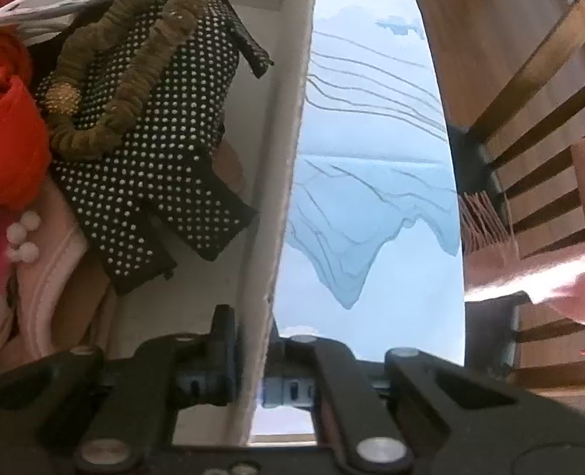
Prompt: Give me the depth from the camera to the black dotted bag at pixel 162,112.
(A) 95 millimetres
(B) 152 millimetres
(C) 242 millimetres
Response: (B) 152 millimetres

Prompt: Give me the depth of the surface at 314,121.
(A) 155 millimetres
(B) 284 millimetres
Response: (B) 284 millimetres

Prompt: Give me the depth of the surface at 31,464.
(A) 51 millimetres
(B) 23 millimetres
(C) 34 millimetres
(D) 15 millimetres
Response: (A) 51 millimetres

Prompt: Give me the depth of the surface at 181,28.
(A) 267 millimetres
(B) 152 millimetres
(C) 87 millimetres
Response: (B) 152 millimetres

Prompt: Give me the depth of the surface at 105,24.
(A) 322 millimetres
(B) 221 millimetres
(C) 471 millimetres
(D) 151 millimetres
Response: (D) 151 millimetres

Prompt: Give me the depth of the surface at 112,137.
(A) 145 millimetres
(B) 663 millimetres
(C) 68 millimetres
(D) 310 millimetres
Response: (A) 145 millimetres

